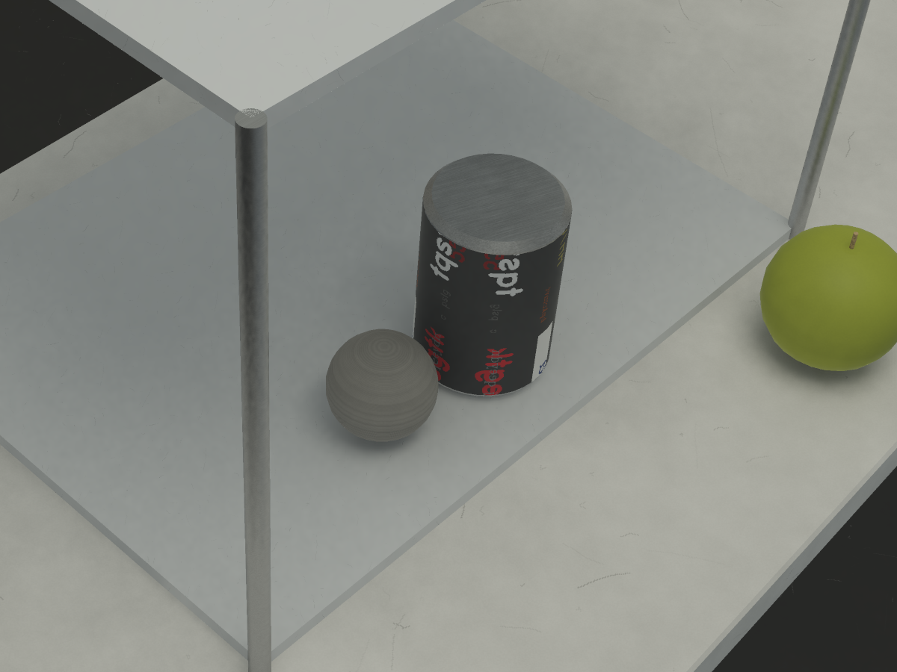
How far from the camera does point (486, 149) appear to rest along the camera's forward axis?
41.69 inches

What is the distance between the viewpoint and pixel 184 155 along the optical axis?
103.6cm

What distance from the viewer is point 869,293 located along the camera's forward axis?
0.91 m

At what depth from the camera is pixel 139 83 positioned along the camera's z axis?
247.8 centimetres

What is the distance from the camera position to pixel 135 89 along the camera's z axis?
2.47m

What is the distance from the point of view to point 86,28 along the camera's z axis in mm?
2559

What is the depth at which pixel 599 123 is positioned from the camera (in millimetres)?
1084

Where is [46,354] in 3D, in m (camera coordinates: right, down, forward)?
(-0.211, 0.010, 0.917)

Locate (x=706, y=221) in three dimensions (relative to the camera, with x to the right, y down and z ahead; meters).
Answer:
(0.152, -0.067, 1.027)

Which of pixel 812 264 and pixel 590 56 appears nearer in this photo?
pixel 812 264

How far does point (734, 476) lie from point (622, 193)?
0.21 meters

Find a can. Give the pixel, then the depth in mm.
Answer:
(490, 272), 848 mm

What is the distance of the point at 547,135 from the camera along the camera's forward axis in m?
1.07

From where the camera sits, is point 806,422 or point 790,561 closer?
point 790,561

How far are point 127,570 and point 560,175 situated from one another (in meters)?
0.37

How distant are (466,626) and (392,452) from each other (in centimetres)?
10.6

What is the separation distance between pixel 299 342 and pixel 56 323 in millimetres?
130

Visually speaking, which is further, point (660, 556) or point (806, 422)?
point (806, 422)
